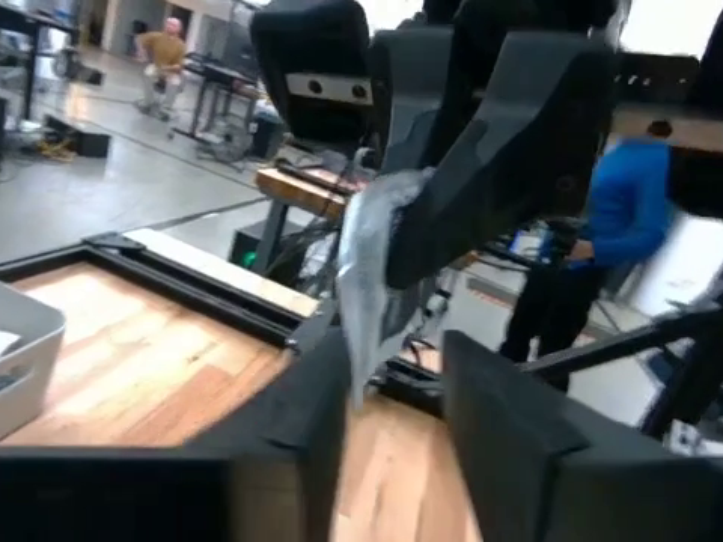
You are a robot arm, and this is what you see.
You're looking through the wrist camera. How would you move to aim straight at the white packet at 378,309? Give it in centimetres. No need to be exact.
0 left, 1 up
